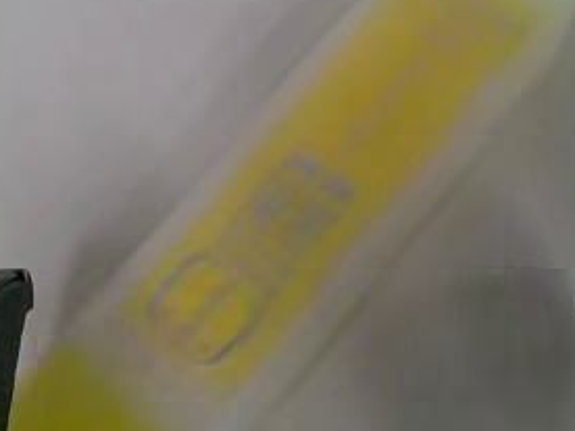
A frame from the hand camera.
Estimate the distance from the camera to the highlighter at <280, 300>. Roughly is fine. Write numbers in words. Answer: ten centimetres
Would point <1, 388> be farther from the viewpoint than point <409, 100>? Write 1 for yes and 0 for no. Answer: 0
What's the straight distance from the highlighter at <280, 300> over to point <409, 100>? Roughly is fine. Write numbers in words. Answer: three centimetres
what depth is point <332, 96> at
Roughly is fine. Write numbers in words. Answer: eleven centimetres
